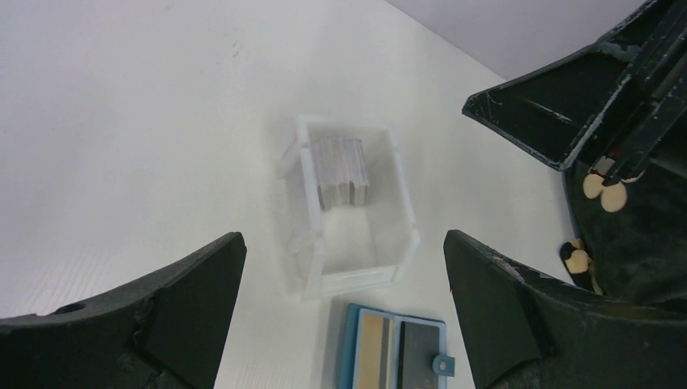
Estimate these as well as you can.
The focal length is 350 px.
In this picture, how far from the camera is pixel (16, 168)? Give it in centimeters.
about 29.2 centimetres
Less than 11 centimetres between the lens and pixel (535, 77)? Return a boolean.
false
Is pixel (285, 199) in front of pixel (188, 233), as seen from the camera? Return a boolean.
false
Measure how much further back pixel (180, 224) is relative to pixel (124, 297). Give it in centimeters.
about 25.7 centimetres
Tell me the distance between the camera and pixel (46, 138). Give it in centimeters.
about 30.8 centimetres
